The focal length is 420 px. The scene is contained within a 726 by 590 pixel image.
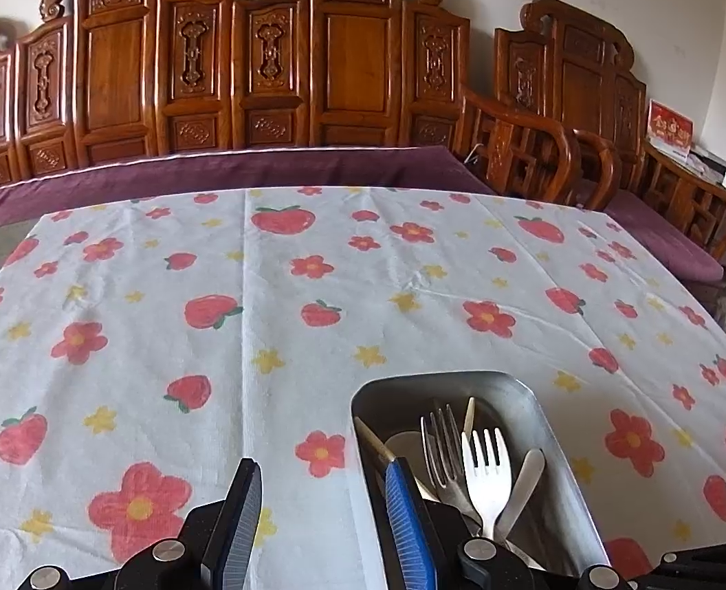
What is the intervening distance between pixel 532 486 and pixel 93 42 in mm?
1423

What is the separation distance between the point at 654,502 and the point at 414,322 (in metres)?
0.27

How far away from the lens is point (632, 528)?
22.8cm

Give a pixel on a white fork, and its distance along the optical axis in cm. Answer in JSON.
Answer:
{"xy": [488, 482], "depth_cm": 19.5}

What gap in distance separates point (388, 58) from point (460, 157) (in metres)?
0.37

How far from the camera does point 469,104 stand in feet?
3.84

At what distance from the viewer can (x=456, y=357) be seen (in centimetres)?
35.2

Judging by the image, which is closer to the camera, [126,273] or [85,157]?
[126,273]

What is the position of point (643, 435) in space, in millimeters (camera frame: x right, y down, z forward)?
(254, 111, 302)

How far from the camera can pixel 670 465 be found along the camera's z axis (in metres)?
0.28

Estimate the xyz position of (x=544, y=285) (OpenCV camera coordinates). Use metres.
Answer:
(0.217, -0.017, 0.474)

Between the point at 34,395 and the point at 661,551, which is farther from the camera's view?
the point at 34,395

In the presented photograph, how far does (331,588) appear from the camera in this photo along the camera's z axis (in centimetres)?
18.8

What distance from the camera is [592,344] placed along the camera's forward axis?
15.50 inches

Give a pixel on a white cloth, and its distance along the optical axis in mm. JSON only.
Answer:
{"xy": [258, 324], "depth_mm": 356}

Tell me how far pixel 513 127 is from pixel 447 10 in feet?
1.78

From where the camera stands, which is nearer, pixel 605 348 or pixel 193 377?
pixel 193 377

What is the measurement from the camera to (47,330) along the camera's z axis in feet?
1.05

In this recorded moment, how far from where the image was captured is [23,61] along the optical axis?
0.85 metres
